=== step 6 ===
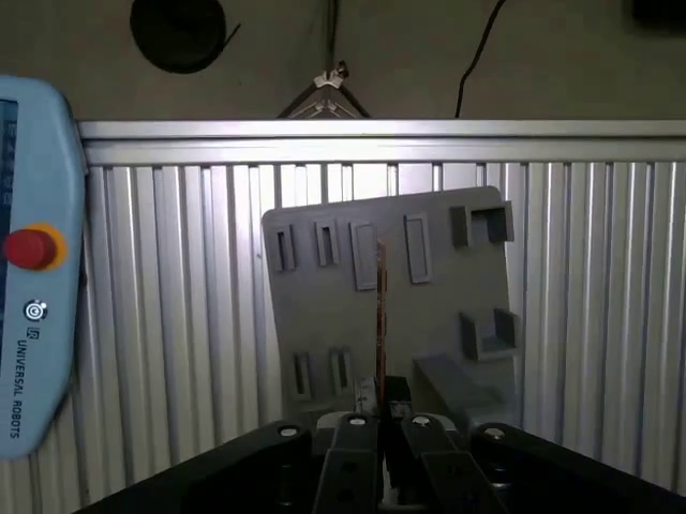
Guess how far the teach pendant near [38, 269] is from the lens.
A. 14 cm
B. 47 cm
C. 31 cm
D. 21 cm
C
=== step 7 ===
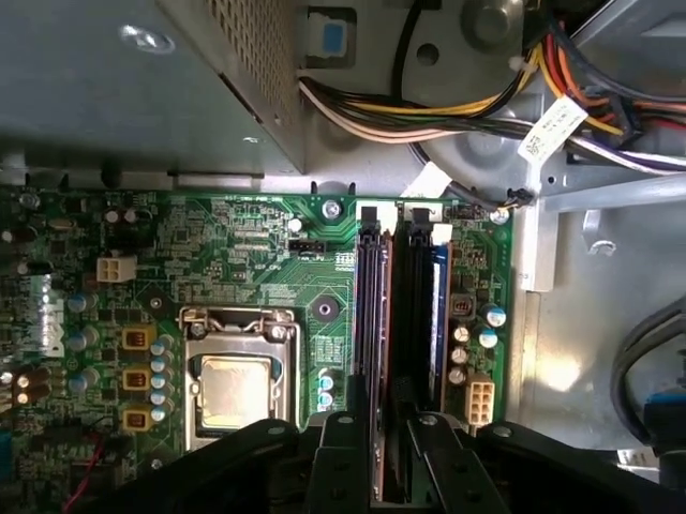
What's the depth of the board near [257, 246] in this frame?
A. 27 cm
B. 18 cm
B
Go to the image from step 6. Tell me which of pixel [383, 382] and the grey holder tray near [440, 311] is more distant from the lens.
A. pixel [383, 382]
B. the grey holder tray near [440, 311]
B
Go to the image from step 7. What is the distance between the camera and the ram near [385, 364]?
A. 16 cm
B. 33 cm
A
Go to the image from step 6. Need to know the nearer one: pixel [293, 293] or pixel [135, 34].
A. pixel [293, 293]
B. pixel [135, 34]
A
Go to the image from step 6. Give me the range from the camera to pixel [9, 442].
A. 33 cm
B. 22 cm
A
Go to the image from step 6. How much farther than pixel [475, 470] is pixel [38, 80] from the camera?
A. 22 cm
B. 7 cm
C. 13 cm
A
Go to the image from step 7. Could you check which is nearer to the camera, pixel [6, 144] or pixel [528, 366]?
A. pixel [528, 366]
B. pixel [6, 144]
B
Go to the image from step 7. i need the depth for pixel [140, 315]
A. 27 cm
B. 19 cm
B
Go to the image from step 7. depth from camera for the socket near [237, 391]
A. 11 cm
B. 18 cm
B
